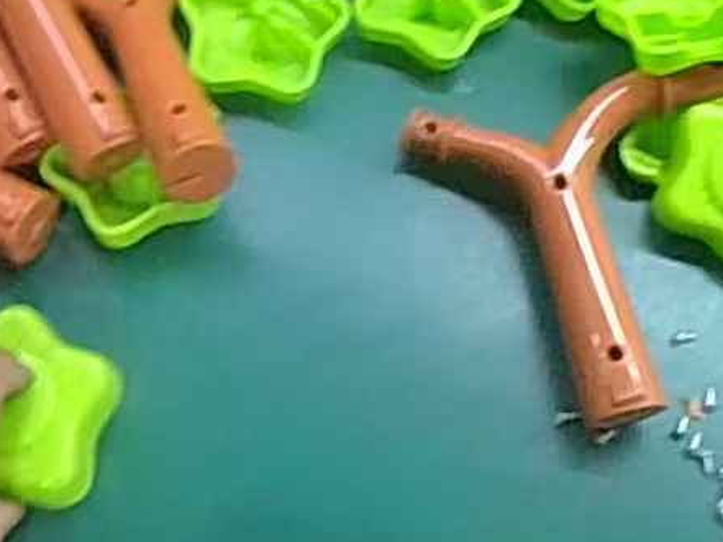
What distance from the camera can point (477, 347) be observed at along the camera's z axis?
41.7 centimetres

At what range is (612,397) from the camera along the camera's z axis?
37.4 cm

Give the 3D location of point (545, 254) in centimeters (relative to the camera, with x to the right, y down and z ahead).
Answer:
(6.9, -0.7, 41.1)

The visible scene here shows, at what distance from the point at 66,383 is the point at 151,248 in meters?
0.081

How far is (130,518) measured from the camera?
382mm

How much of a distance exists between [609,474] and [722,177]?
4.67 inches

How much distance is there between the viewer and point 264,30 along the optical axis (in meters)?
0.444

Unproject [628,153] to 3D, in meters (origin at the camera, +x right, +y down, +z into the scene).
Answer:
(0.106, -0.047, 0.426)

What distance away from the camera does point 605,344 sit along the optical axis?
381mm

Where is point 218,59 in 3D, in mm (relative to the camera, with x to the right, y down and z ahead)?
(-60, -89, 445)

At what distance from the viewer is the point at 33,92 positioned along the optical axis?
15.69 inches

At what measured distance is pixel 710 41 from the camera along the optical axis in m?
0.392

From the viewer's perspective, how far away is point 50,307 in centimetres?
39.9

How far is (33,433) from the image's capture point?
350 millimetres
